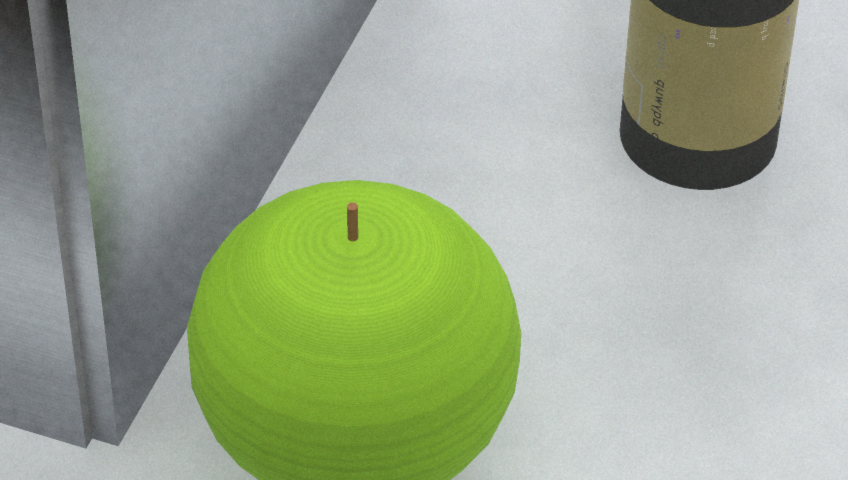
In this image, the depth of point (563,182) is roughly 714 mm.
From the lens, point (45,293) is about 609 mm away.
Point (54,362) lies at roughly 627 mm from the camera.
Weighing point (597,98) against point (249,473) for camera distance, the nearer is point (249,473).
